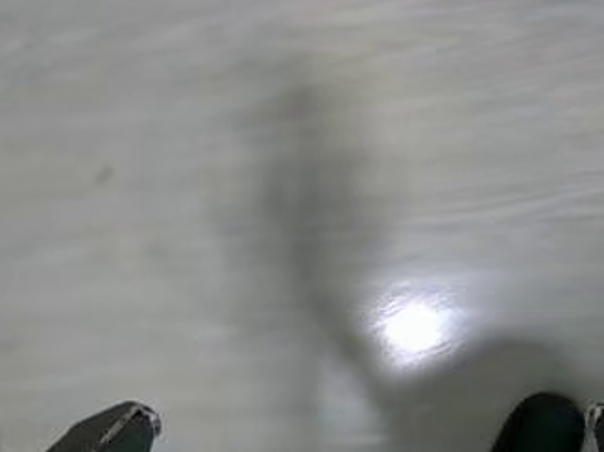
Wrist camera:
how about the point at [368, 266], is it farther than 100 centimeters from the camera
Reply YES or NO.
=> NO
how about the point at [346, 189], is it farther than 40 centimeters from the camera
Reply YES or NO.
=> YES
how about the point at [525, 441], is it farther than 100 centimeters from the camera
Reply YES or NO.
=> NO
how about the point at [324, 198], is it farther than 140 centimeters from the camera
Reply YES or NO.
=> NO
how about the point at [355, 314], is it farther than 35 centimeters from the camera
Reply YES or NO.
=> YES
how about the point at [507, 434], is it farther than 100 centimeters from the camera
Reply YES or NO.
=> NO
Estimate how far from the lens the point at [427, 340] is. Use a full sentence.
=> The depth of the point at [427, 340] is 66.1 centimeters.
